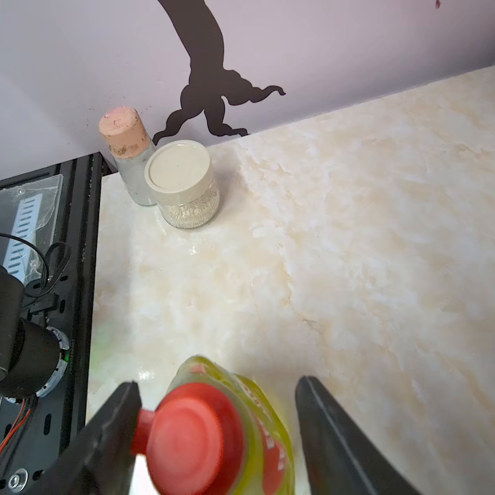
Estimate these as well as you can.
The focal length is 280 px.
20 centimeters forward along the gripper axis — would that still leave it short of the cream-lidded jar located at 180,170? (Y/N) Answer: Y.
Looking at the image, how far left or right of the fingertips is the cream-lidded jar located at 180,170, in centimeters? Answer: Left 4.6 centimeters.
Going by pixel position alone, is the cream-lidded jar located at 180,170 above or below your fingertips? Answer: Above.
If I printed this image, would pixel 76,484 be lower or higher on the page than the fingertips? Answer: Lower.
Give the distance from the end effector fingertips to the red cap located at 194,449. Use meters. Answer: ~0.027 meters.
